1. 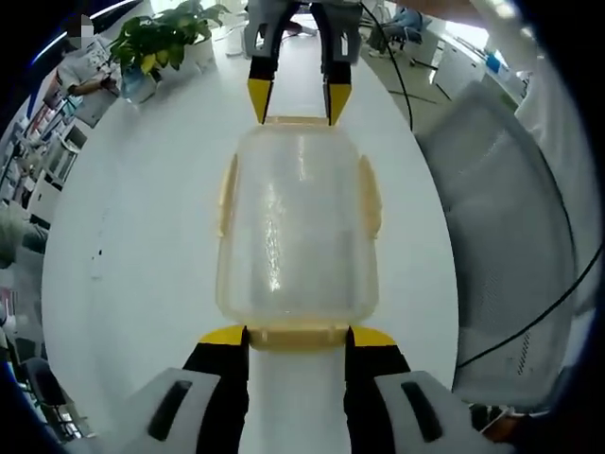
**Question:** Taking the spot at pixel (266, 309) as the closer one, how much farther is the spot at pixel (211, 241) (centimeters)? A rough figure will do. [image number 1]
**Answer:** ~8 centimeters

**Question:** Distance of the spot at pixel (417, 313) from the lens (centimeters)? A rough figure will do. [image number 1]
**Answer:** ~20 centimeters

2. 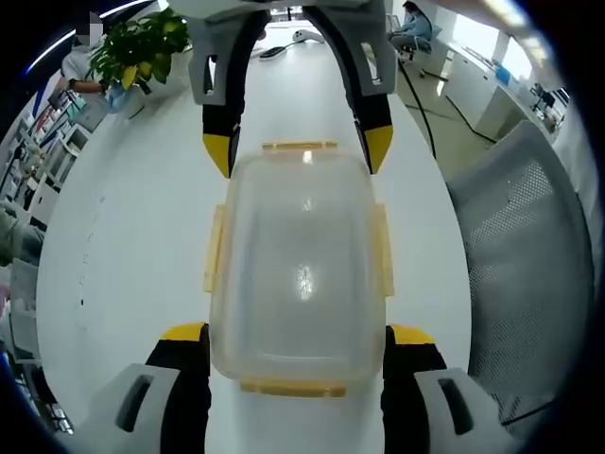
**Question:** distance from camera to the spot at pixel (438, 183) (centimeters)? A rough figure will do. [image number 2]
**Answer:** ~22 centimeters

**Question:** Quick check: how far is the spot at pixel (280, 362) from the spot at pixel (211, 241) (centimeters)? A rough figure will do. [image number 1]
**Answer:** ~17 centimeters

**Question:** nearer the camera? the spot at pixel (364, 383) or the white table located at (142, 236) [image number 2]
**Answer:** the spot at pixel (364, 383)

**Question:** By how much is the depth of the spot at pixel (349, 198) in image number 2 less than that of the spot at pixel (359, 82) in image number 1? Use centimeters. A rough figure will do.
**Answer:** 14 centimeters

